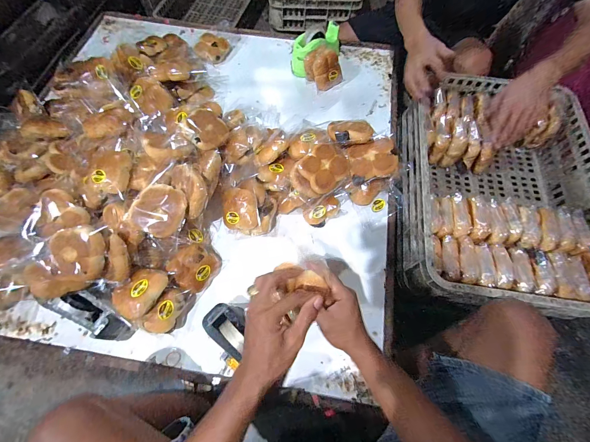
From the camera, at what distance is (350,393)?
591 mm

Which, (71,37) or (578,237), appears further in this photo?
(71,37)

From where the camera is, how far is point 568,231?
0.570 metres

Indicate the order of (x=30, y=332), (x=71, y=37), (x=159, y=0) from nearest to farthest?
(x=30, y=332)
(x=71, y=37)
(x=159, y=0)

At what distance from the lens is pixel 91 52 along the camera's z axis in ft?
3.191

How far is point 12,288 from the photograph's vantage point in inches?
24.19

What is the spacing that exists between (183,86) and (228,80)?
0.175 metres

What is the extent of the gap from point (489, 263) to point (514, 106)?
36.6 centimetres

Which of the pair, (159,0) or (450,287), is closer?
(450,287)

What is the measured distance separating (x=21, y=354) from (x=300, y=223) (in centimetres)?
91.0

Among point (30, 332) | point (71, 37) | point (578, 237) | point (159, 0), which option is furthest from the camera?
point (159, 0)

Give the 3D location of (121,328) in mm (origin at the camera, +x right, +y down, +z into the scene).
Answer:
(-389, 242, 592)

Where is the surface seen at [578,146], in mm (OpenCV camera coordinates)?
(685, -181, 640)

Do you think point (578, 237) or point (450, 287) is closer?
point (450, 287)

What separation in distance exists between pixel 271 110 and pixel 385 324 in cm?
69.1

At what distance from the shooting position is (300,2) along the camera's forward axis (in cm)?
107.9

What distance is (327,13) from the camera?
1097 millimetres

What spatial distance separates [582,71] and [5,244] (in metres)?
1.806

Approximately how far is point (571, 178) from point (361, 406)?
0.737m

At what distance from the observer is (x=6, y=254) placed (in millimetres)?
597

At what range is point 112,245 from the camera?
1.794ft

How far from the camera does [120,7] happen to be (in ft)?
3.608

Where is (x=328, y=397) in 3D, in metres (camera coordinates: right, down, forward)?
(0.075, 0.396, 0.592)
